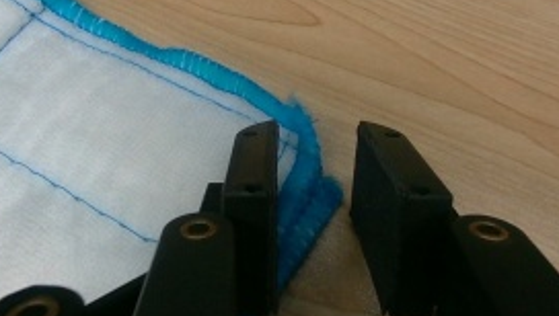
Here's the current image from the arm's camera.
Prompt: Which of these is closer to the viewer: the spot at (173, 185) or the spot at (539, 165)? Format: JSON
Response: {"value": "spot at (173, 185)"}

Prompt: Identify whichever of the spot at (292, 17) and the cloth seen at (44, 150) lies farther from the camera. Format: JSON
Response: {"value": "spot at (292, 17)"}

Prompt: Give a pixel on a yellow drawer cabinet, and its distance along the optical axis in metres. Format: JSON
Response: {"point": null, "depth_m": null}

